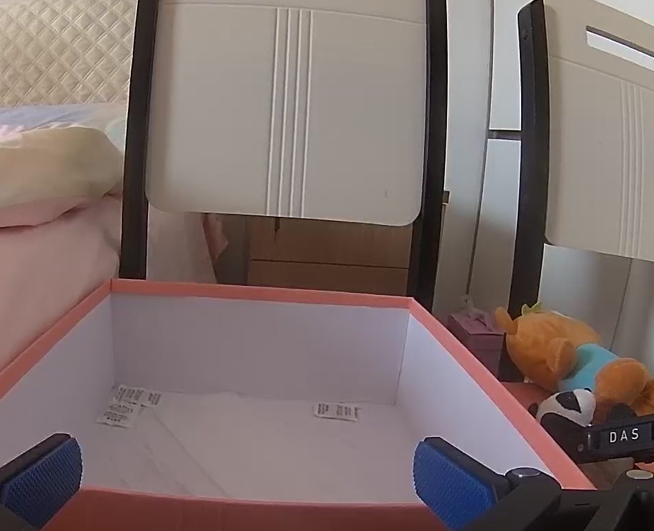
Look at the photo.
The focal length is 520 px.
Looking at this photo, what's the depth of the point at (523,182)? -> 57.6 cm.
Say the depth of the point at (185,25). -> 49.1 cm.
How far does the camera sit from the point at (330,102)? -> 52.2 cm.
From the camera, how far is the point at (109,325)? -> 45.7 cm.
